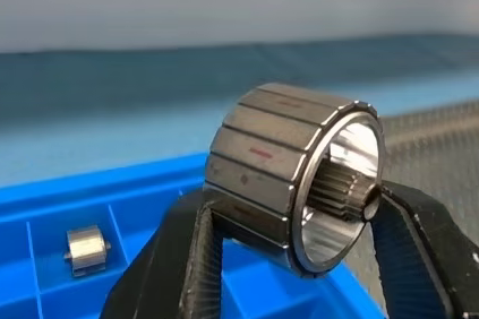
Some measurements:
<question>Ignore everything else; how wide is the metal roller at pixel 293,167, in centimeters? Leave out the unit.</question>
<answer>3.7</answer>
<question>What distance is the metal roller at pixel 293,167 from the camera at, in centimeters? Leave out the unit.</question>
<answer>8.4</answer>
